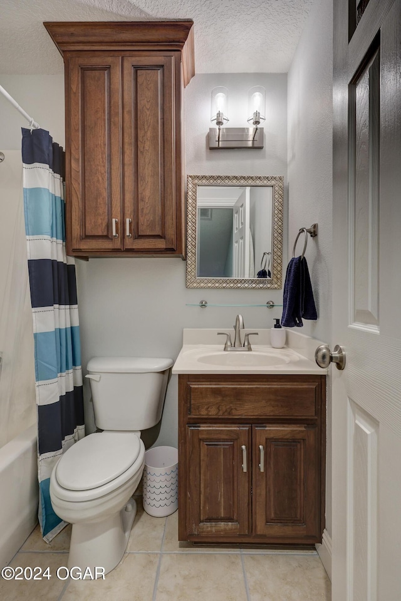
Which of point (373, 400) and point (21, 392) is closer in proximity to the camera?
point (373, 400)

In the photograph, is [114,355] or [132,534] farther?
[114,355]

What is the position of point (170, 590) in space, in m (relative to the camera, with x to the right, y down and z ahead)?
(-0.12, 1.13, 1.26)

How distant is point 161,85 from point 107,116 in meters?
0.31

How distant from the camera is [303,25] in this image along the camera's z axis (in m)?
1.61

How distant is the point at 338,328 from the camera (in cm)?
85

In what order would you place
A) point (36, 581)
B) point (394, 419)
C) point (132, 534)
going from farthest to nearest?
point (132, 534) > point (36, 581) > point (394, 419)

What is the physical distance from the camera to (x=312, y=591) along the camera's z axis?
1.26 metres

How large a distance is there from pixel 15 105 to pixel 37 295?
2.70ft

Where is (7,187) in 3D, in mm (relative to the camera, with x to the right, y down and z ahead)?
(-1030, -603, 1729)

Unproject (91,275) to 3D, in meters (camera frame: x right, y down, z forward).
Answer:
(-0.66, -0.15, 1.97)

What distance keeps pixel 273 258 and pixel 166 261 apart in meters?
0.65

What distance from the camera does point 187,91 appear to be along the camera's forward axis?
1.95m

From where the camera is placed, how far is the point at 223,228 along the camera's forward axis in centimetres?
195

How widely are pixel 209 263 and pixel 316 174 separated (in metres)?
0.75

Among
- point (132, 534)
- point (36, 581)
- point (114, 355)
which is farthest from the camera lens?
point (114, 355)

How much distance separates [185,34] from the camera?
1.58m

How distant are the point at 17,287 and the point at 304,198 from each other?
5.16 ft

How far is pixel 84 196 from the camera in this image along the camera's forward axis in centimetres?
165

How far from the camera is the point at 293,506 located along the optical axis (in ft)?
4.57

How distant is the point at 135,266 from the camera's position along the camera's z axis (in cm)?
196

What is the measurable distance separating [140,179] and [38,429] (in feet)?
4.28
